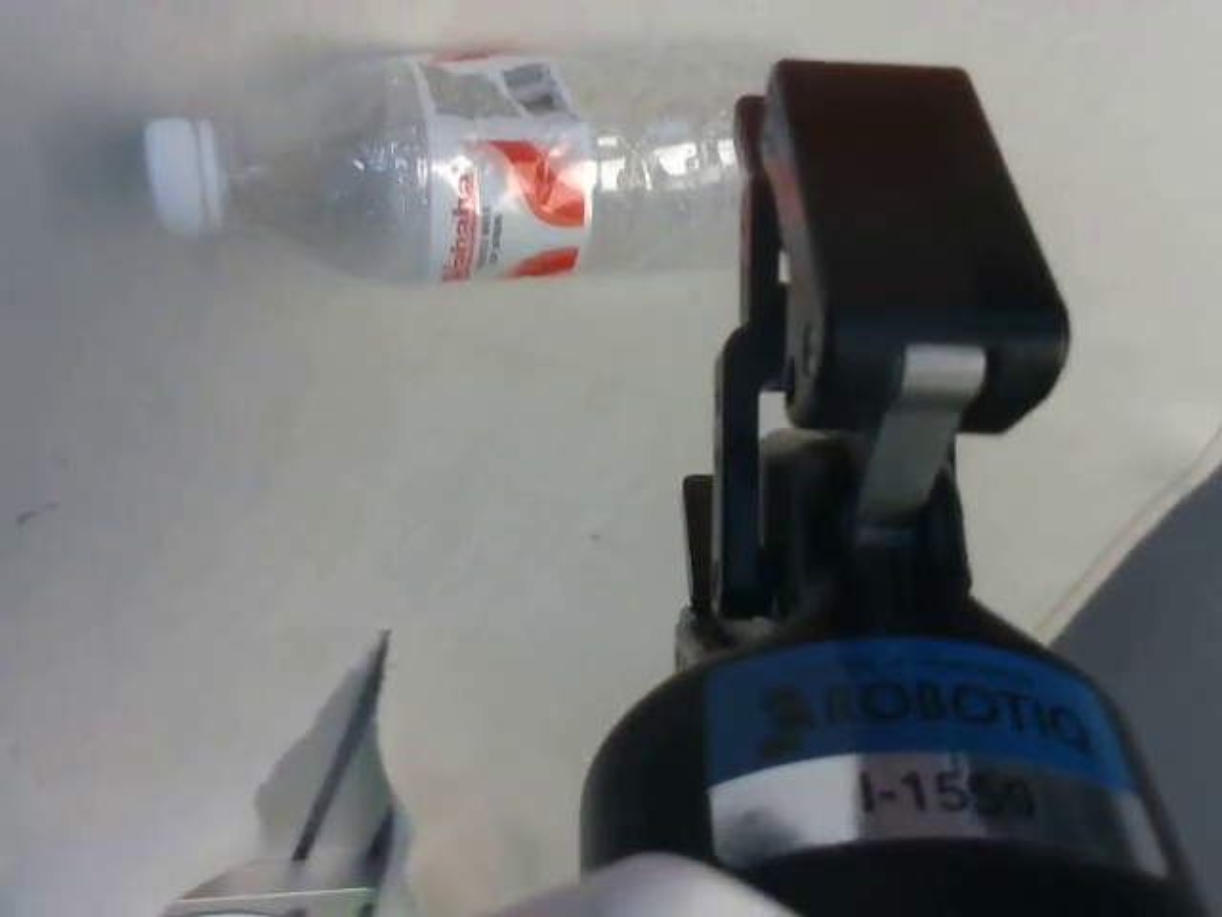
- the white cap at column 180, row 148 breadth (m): 0.019
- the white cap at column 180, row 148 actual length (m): 0.031
